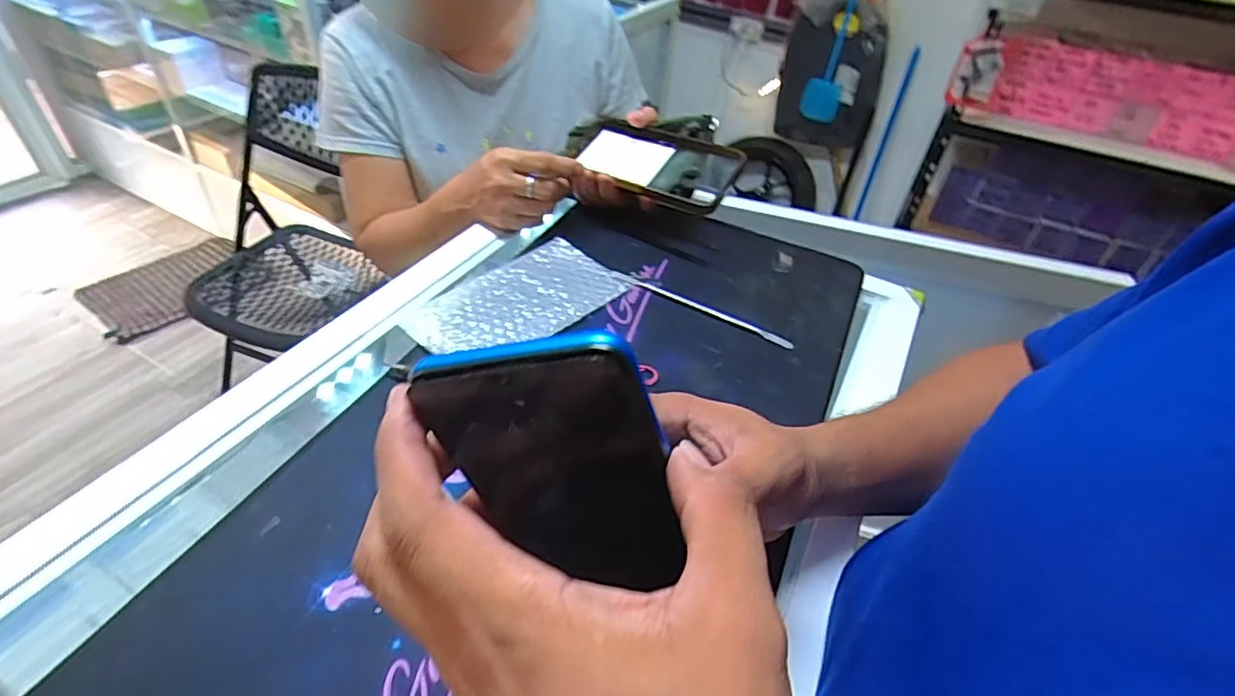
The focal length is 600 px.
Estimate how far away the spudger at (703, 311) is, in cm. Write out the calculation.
Edges: (633, 280), (794, 347)
True size ≈ 15.0 cm
Size in pixels = √((794 - 633)² + (347 - 280)²) = 174 px
Depth = focal length × true size / size in pixels = 600 × 15.0 / 174 = 51.7 cm
